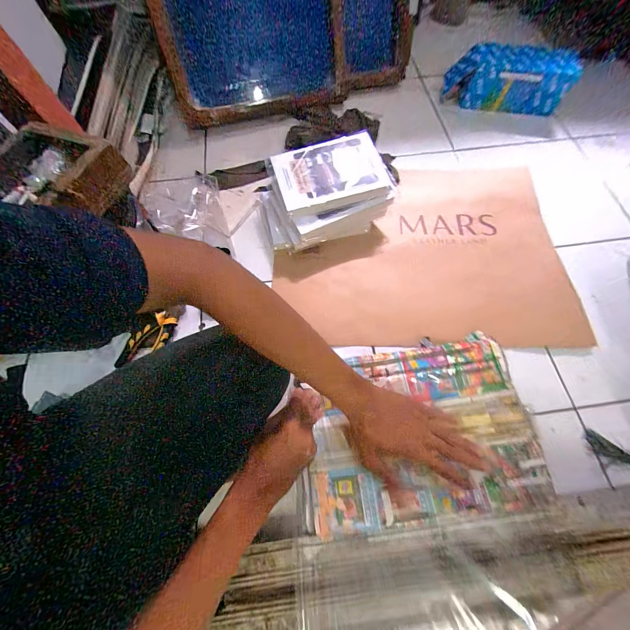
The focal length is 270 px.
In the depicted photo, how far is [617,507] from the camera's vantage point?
0.369 metres

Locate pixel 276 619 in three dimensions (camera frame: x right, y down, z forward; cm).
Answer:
(-4.6, 35.9, 32.4)

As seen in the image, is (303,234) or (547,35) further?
(547,35)

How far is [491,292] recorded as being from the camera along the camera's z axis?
0.537 meters

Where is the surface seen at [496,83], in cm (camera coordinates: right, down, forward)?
(44.2, -56.3, 66.8)

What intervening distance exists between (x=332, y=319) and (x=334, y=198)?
222 millimetres

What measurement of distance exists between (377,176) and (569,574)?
0.626m

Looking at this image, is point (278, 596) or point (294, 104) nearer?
point (278, 596)

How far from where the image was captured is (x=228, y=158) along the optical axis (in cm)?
83.6

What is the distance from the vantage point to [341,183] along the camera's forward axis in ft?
1.669

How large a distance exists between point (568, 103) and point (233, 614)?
116.2cm

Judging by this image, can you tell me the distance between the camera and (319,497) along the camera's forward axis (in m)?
0.365

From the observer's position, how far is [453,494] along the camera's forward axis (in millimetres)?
366

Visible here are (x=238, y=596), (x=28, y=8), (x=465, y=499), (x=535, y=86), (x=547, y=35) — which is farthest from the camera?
(x=535, y=86)

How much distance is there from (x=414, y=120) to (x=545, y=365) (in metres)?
0.746

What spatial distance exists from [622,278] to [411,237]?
1.394 ft

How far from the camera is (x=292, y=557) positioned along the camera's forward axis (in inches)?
13.72

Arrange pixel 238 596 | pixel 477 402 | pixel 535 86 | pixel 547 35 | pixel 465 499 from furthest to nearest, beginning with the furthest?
pixel 535 86 → pixel 547 35 → pixel 477 402 → pixel 465 499 → pixel 238 596

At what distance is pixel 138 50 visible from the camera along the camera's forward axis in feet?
1.814

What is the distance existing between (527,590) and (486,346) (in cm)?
30.5

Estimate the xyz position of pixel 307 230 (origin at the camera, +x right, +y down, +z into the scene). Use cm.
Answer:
(-1.3, -15.6, 50.5)

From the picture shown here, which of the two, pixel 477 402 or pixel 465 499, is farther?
pixel 477 402

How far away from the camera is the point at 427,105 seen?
2.555ft
